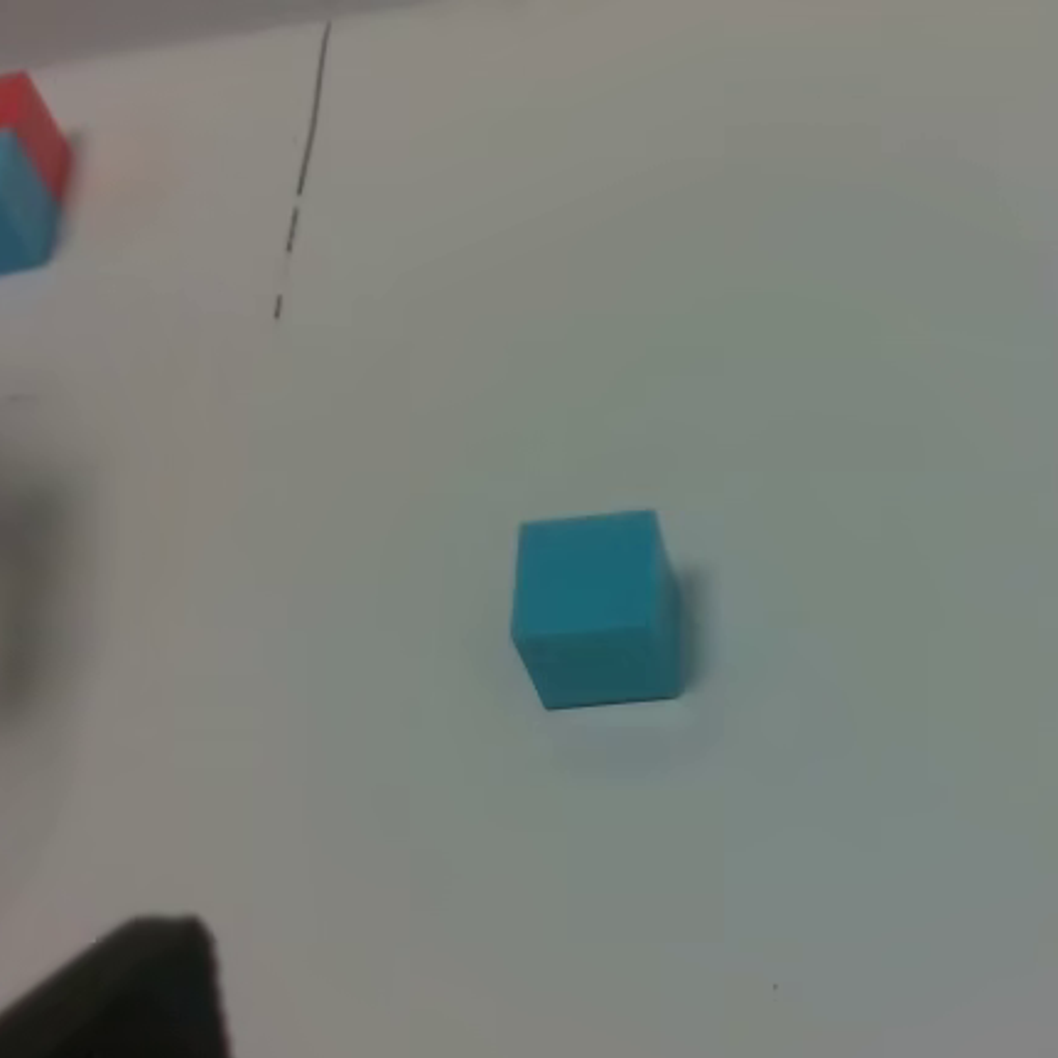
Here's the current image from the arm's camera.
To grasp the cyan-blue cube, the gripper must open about 2.0 in.
